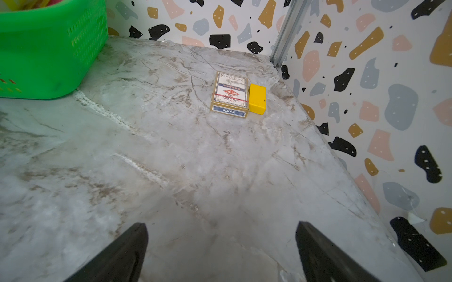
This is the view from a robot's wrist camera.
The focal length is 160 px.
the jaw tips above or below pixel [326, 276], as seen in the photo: above
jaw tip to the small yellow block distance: 226 mm
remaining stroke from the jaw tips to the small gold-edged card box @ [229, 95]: 192 mm
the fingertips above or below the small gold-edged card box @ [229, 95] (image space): below
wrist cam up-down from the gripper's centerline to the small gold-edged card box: 35 mm up
